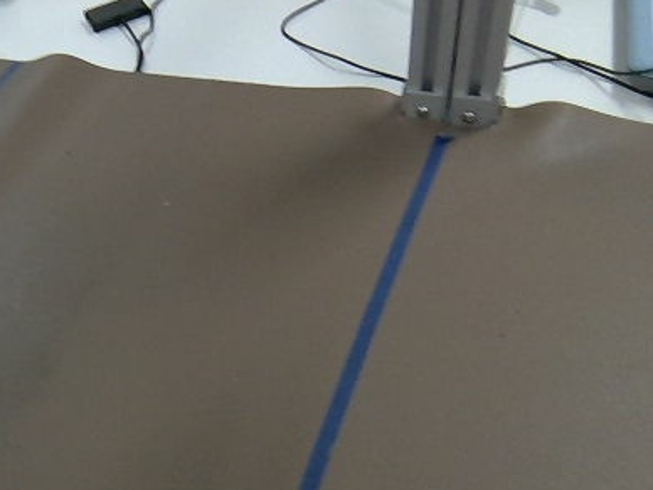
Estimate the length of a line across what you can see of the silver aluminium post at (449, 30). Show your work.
Physical size ≈ 6.5 cm
Opposite edges: (410, 27), (511, 37)
Apparent size = √((511 − 410)² + (37 − 27)²) = 101 px
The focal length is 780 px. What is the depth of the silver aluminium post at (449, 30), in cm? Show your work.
Depth = focal length × physical size ÷ apparent size = 780 × 6.5 ÷ 101 = 50.2 cm
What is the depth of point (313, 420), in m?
0.427
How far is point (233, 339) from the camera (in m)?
0.472
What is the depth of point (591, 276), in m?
0.460
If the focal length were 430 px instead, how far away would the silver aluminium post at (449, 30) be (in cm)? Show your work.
Depth = focal length × physical size ÷ apparent size = 430 × 6.5 ÷ 101 = 27.7 cm
